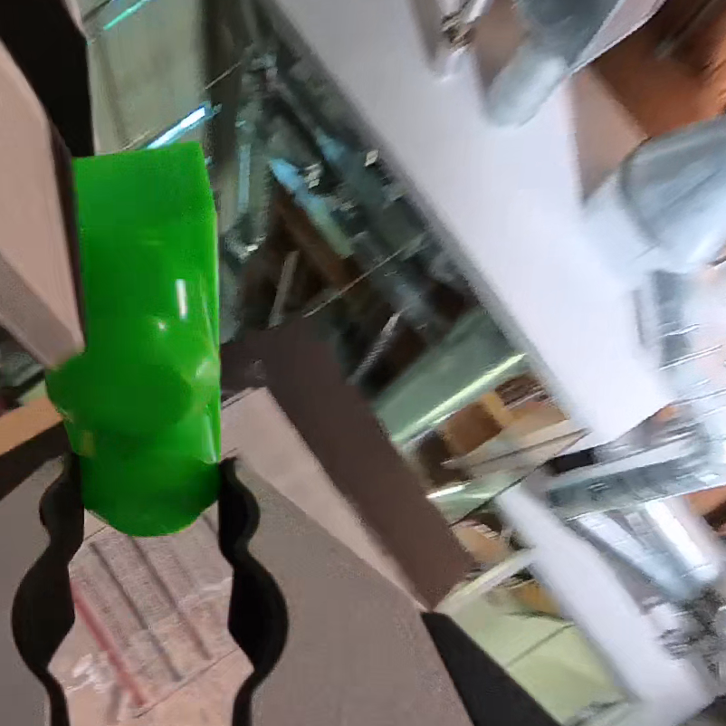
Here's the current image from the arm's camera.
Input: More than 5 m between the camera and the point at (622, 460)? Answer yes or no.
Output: No.
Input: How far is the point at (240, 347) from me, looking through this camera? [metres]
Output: Approximately 0.6 m.
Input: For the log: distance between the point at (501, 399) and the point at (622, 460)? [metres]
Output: Approximately 1.5 m.
